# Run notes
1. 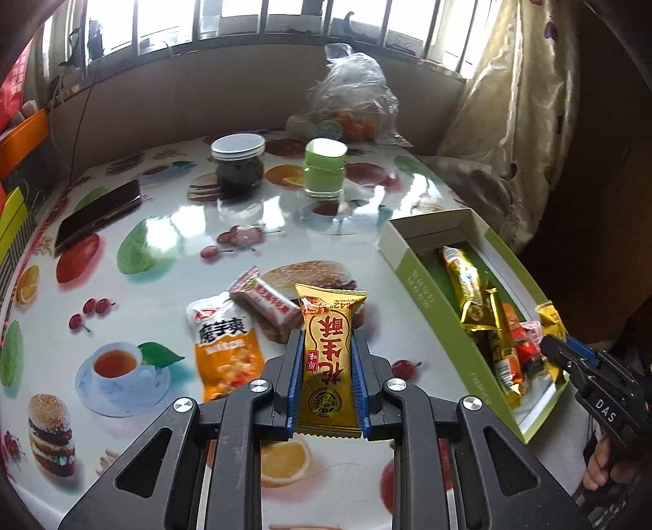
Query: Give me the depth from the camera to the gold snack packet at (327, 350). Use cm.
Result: It's 11 cm away.
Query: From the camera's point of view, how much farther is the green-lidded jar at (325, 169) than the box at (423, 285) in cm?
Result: Looks like 7 cm.
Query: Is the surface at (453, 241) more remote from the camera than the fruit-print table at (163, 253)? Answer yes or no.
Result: yes
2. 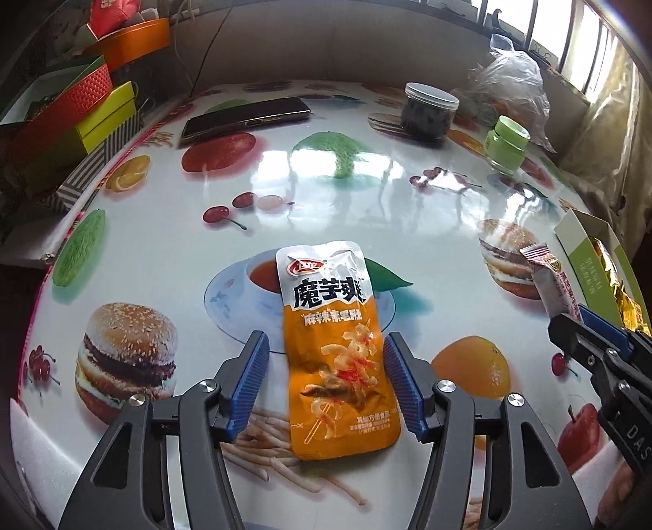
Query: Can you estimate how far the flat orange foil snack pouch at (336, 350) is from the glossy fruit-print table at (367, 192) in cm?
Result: Best guess: 13 cm.
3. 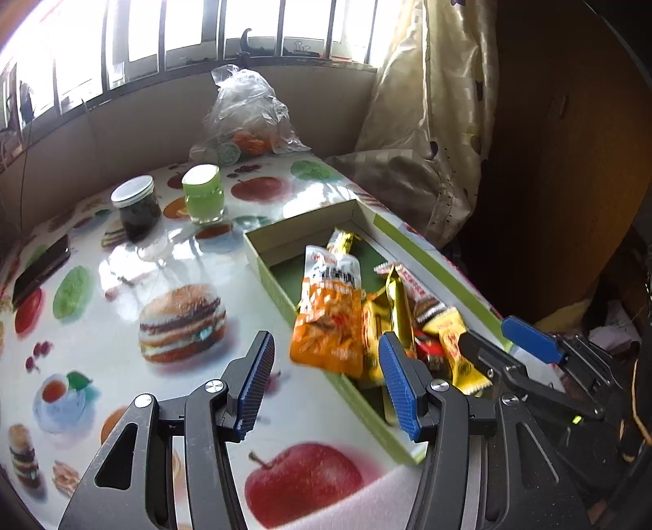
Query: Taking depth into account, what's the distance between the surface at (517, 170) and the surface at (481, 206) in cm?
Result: Around 18 cm, point to point.
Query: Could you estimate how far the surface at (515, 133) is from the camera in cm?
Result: It's 50 cm away.
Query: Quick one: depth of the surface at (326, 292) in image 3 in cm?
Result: 19 cm from the camera.
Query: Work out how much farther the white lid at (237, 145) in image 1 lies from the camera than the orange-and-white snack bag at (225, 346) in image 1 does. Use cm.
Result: Around 10 cm deeper.
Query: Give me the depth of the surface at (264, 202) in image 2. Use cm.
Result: Maybe 18 cm.
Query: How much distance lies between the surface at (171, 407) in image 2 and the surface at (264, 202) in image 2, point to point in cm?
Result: ~15 cm
